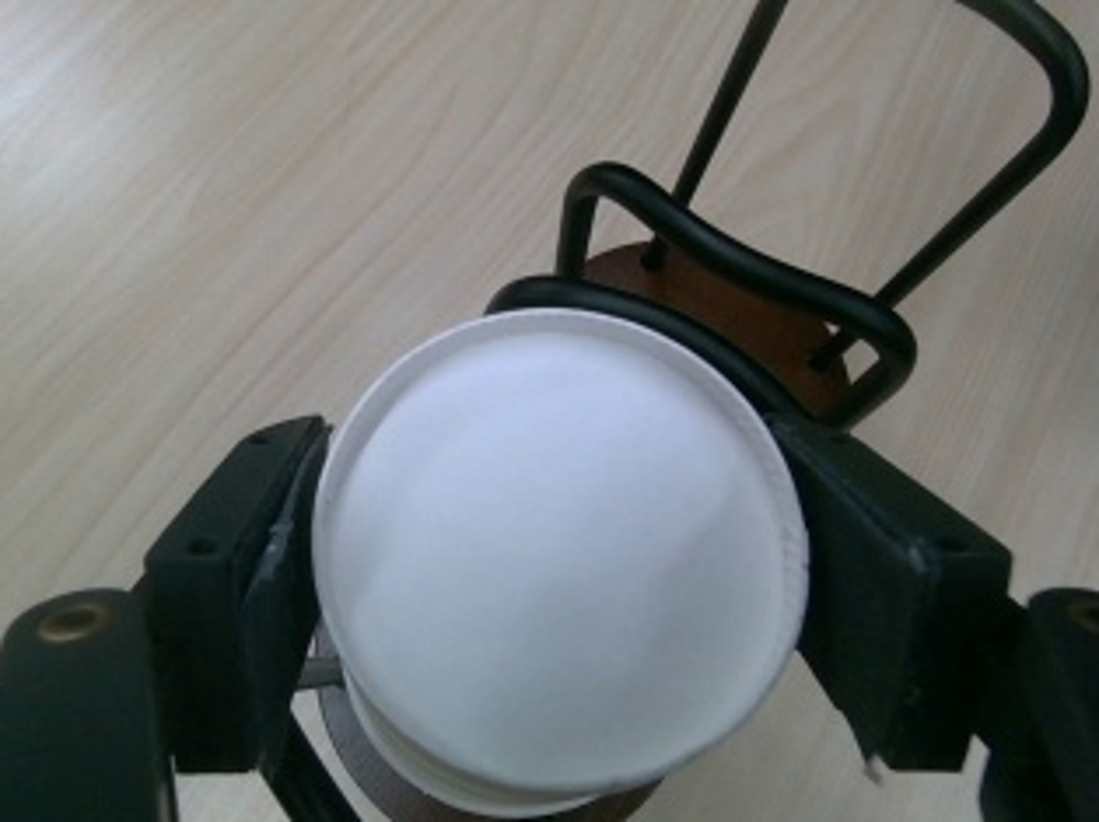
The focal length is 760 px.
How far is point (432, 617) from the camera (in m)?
0.072
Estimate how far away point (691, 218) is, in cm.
12.6
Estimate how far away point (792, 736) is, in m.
0.216
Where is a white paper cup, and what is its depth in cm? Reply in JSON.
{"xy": [565, 547], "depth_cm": 7.3}
